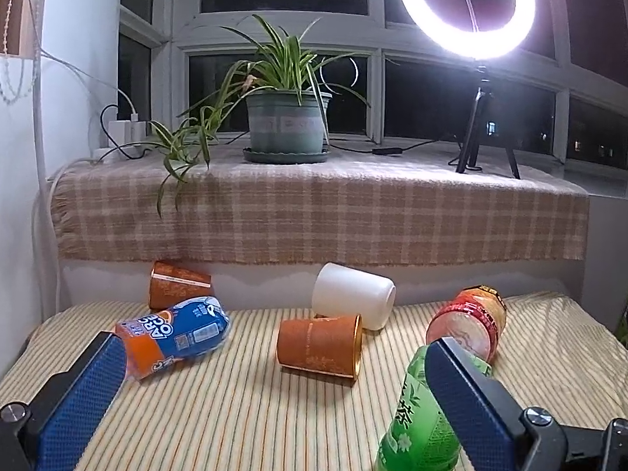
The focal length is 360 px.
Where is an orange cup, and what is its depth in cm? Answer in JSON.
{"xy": [317, 348], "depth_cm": 34.8}
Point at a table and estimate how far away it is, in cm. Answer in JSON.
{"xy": [212, 450], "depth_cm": 27.1}
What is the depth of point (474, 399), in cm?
7.2
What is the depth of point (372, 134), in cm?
118.0
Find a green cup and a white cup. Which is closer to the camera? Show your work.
Green cup: at (417, 438), depth ≈ 20.3 cm
White cup: at (352, 295), depth ≈ 43.8 cm
Compare the depths: 20.3 < 43.8
Answer: green cup
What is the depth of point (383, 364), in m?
0.383
